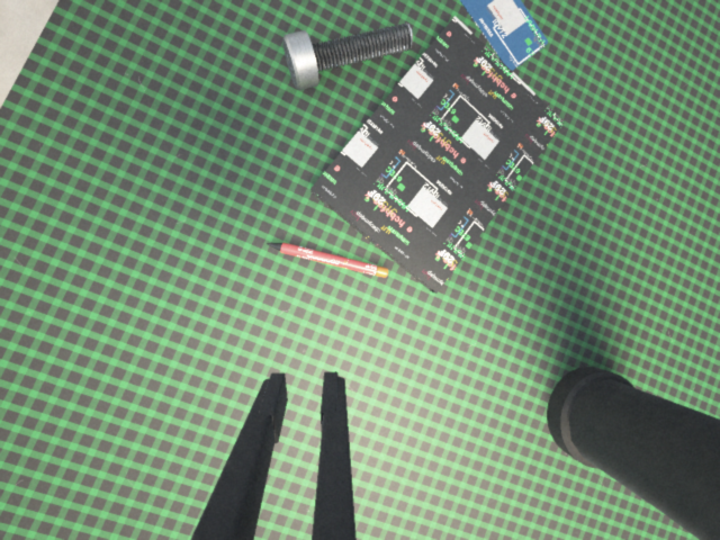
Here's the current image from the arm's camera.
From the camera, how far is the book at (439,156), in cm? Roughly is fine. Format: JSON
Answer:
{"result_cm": 28}
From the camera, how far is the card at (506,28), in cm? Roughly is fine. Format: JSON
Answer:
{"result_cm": 30}
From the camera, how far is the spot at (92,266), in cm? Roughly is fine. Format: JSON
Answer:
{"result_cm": 24}
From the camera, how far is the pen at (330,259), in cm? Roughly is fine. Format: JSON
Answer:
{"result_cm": 26}
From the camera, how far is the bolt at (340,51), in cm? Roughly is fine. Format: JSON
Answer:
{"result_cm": 25}
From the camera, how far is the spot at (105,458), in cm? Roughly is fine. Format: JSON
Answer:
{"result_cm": 24}
